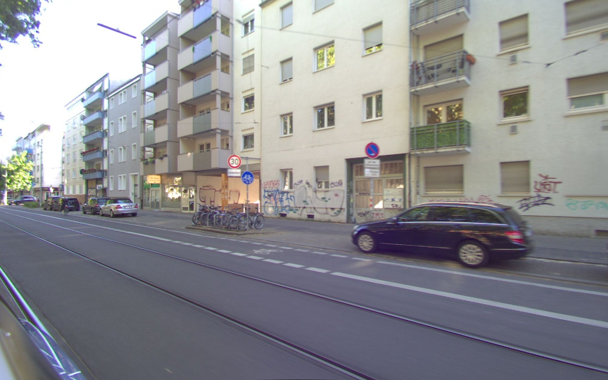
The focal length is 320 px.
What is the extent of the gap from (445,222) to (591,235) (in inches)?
275

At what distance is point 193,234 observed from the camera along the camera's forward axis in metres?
14.1

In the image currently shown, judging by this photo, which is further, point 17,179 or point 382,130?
point 17,179

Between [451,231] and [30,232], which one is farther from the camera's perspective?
[30,232]

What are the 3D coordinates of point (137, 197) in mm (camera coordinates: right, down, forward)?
(-17946, 882, 35074)

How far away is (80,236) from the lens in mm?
12272

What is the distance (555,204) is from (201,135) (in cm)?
2288

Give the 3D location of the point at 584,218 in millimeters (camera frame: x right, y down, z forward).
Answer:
(9650, 981, 10701)

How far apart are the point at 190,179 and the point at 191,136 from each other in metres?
4.11

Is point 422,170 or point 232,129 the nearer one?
point 422,170

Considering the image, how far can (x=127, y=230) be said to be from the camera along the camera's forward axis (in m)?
15.2

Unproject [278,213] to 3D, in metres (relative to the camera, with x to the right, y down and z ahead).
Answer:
(-1.31, 1.55, 20.23)

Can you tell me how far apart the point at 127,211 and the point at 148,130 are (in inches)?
532

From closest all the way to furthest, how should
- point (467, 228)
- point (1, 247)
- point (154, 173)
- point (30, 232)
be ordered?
point (467, 228) < point (1, 247) < point (30, 232) < point (154, 173)

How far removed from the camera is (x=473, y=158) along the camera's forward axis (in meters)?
13.0

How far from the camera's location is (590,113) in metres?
10.6

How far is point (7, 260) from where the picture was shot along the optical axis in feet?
24.0

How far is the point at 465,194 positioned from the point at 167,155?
78.9 feet

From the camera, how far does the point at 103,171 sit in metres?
43.5

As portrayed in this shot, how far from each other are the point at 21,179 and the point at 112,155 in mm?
41924

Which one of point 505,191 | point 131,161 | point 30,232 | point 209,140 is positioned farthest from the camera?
point 131,161

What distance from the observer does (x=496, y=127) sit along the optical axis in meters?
12.5

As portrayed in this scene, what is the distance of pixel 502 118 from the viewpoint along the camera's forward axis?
12.5 meters
